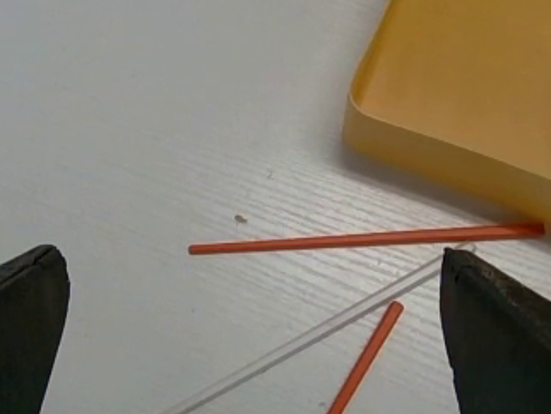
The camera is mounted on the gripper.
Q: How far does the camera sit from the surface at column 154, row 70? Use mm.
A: roughly 388 millimetres
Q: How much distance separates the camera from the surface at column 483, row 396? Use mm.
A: roughly 118 millimetres
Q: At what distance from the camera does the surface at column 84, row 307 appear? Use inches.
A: roughly 14 inches
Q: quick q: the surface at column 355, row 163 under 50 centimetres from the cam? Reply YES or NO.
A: YES
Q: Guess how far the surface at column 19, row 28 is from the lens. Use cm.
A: roughly 40 centimetres
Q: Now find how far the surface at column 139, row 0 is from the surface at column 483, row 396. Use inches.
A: roughly 14 inches
